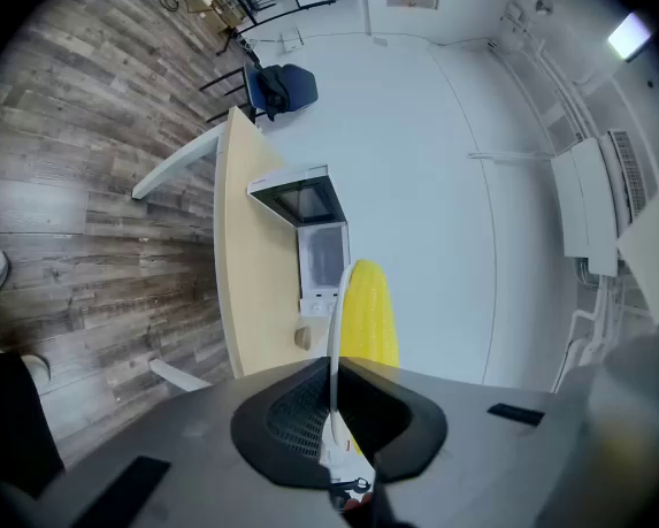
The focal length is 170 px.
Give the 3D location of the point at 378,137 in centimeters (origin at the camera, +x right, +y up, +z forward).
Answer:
(37.7, 97.0, 114.6)

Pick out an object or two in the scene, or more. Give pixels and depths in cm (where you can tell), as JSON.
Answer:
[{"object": "plate", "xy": [335, 324]}, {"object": "corn", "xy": [369, 315], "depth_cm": 11.7}]

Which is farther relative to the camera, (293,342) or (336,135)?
(336,135)

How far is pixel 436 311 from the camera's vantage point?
111.9cm

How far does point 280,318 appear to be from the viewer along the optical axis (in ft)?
1.878

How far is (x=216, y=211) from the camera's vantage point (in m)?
0.367

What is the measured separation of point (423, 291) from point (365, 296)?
1.210 metres

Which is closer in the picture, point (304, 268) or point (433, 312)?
point (304, 268)

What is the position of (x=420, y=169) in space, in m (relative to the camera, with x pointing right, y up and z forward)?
(0.656, 0.689, 1.100)

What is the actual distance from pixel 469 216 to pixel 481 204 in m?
0.151

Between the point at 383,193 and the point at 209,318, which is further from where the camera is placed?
the point at 383,193

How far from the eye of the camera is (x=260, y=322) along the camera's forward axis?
459 mm

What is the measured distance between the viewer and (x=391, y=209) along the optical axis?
3.804 feet

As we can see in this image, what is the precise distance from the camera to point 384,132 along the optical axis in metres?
1.135

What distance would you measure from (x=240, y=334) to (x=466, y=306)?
1.415 m

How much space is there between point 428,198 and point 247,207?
117.6 cm

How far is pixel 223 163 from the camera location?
36.1cm

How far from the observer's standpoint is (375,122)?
114.3 cm
